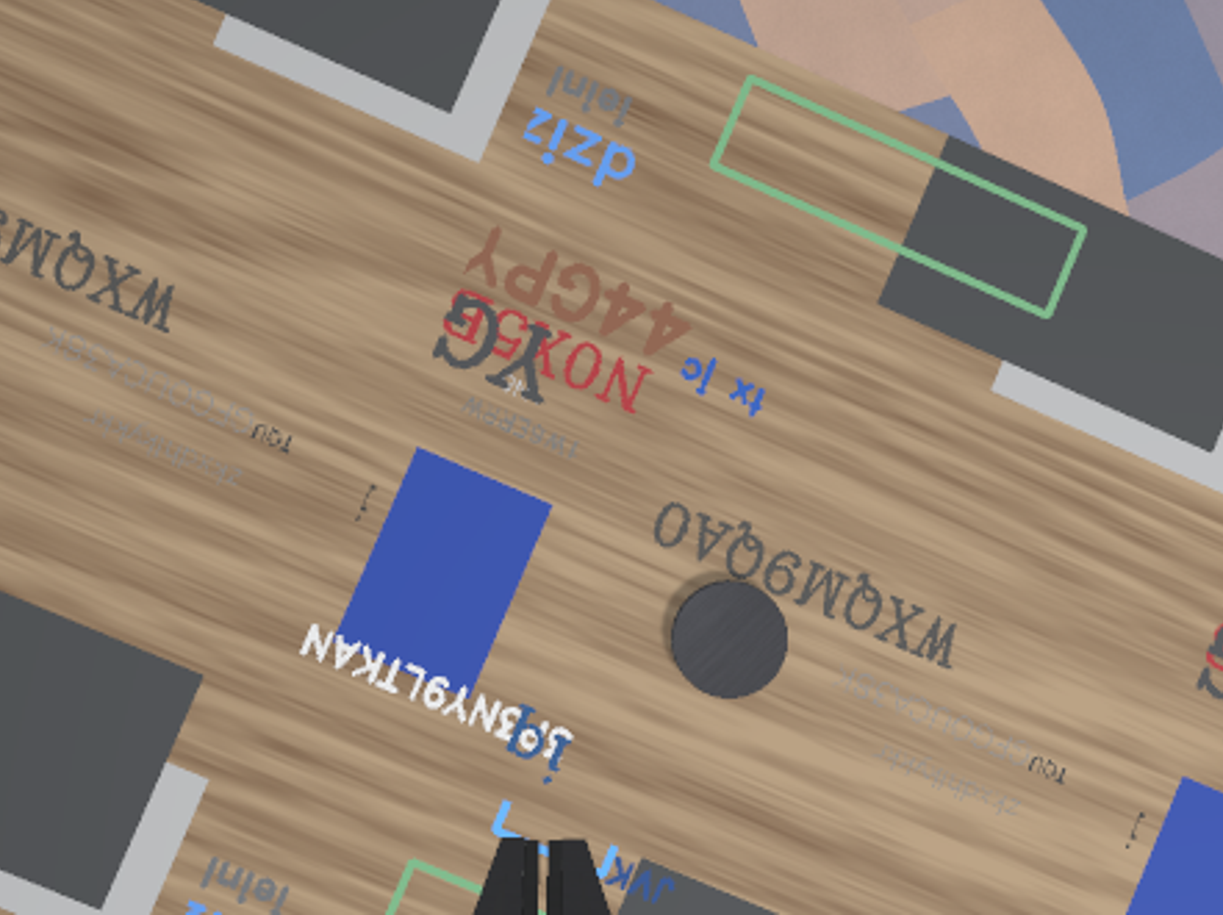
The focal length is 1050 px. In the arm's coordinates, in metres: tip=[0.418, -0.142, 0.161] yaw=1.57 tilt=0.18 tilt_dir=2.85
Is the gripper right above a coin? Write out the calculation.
Coin: at (730, 639)
Going straight down, the gripper lands at: (519, 658)
Error right in the picture ≈ 0.043 m
Error up in the picture ≈ 0.005 m
Picture right, in the arm's axes = (cos(yaw), sin(yaw)) = (cos(1.57), sin(1.57)) = (0.001, 1.000)
Picture up, in the arm's axes = (-sin(yaw), cos(yaw)) = (-1.000, 0.001)
Move = error right · picture right + error up · picture up = 0.043 · (0.001, 1.000) + 0.005 · (-1.000, 0.001) = (-0.005, 0.043) m
Target = tip + move = (0.418, -0.142) + (-0.005, 0.043) = (0.413, -0.099) m
Length of the move = √((-0.005)² + 0.043²) = 0.043 m
Lined up (within 0.02 m)? 0.043 ≥ 0.02, so no
